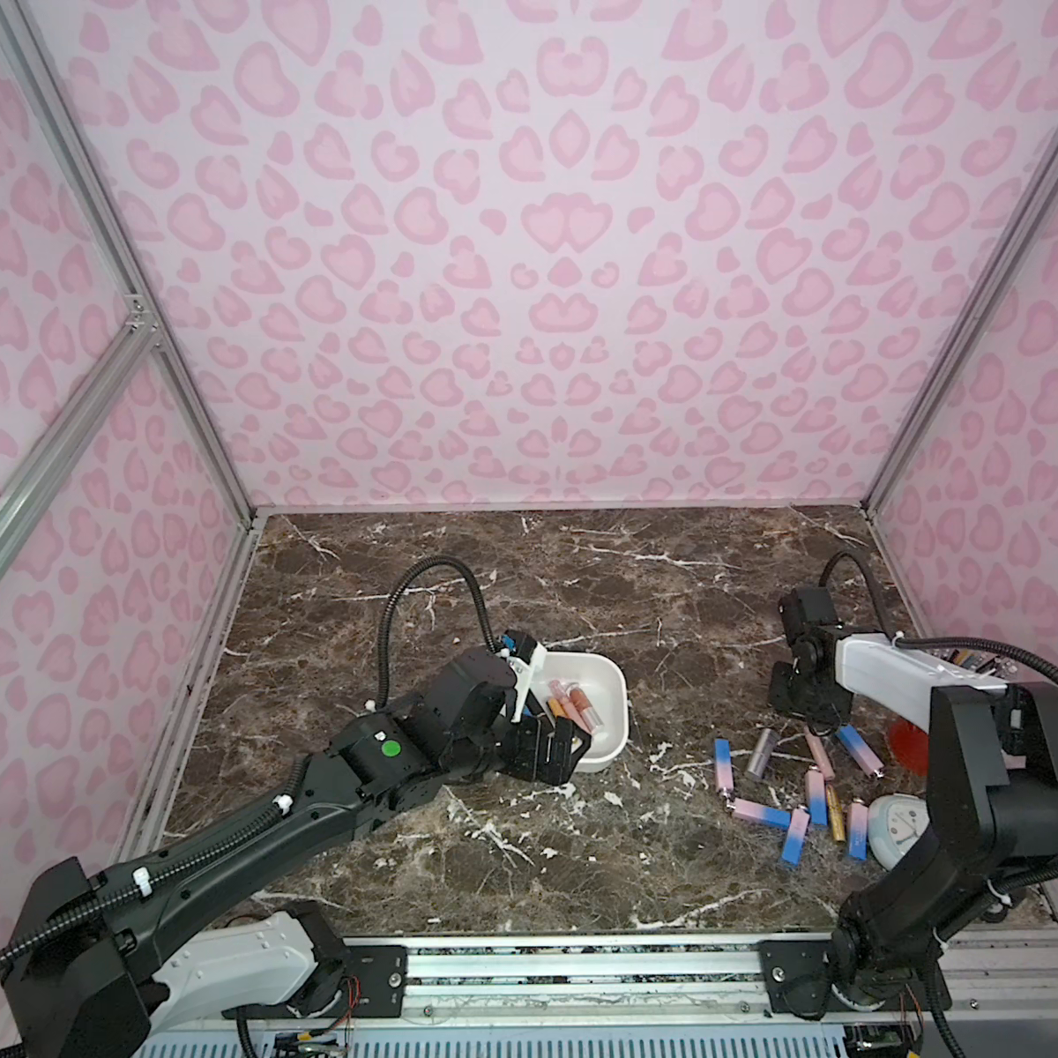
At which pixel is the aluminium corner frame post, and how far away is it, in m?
(112, 224), 0.850 m
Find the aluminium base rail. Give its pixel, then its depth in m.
(1031, 976), 0.771 m
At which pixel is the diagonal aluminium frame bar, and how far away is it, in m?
(11, 512), 0.689 m
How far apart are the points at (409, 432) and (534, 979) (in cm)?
83.7
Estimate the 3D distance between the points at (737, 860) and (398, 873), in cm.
43.1
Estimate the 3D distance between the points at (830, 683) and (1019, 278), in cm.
66.4
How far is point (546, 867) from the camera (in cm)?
83.7
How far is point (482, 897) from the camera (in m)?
0.814
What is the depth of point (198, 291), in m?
0.953
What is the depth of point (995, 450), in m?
0.974
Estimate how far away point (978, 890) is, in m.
0.532
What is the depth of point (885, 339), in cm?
102.1
